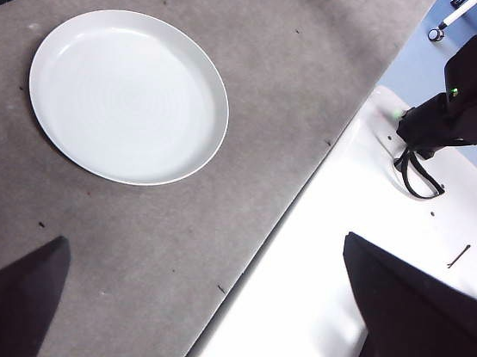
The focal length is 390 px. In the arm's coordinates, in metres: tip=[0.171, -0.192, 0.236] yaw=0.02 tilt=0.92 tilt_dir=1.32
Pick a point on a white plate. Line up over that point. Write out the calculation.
White plate: pixel (128, 95)
Spot straight below the gripper: (115, 321)
Offset right in the picture ≈ -0.013 m (measured in the arm's xy plane; from this camera angle, the point appears right of the landing spot)
Offset up in the picture ≈ 0.201 m
Picture right, in the arm's axes = (cos(yaw), sin(yaw)) = (cos(0.02), sin(0.02)) = (1.000, 0.020)
Picture up, in the arm's axes = (-sin(yaw), cos(yaw)) = (-0.020, 1.000)
Move = offset right × picture right + offset up × picture up = -0.013 × (1.000, 0.020) + 0.201 × (-0.020, 1.000) = (-0.017, 0.201) m
Target = tip + move = (0.171, -0.192) + (-0.017, 0.201) = (0.154, 0.009) m
Length of the move = √((-0.017)² + 0.201²) = 0.202 m
Lined up already (within 0.02 m)? 0.202 ≥ 0.02, so no
